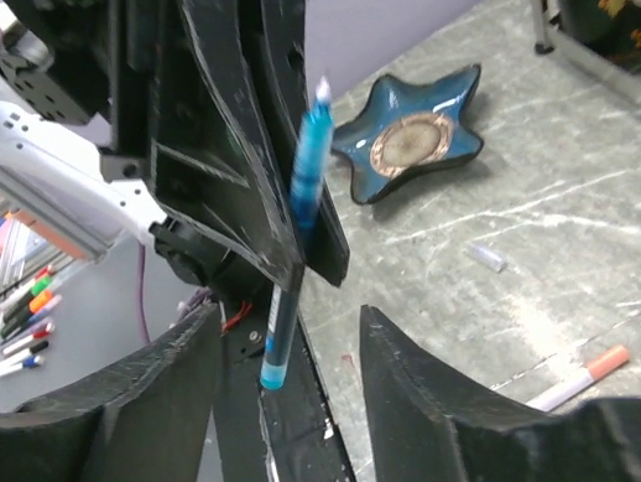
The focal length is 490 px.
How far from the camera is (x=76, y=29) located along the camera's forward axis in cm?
24.7

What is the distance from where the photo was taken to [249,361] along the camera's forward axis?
51.8 centimetres

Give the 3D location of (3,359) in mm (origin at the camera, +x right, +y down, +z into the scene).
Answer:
(-511, 191, 753)

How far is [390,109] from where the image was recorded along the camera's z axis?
0.634 m

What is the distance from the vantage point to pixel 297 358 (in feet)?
1.620

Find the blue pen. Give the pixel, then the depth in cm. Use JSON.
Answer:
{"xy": [309, 167], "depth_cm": 14.6}

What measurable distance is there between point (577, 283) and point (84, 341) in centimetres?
63.4

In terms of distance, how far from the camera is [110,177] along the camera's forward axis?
0.192m

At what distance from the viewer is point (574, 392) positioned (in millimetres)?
357

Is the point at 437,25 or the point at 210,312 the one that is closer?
the point at 210,312

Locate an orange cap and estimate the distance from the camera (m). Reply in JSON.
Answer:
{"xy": [609, 361], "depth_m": 0.355}

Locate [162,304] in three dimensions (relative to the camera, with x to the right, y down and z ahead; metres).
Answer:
(-0.215, 0.086, 0.652)

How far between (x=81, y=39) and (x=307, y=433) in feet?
1.171

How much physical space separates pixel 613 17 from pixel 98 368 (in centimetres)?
70.7

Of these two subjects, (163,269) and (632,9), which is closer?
(632,9)

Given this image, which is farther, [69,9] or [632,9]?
[632,9]

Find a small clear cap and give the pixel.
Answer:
[484, 257]

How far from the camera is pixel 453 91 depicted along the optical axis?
0.581 metres

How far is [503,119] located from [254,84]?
18.13 inches

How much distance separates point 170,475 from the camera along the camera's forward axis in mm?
92
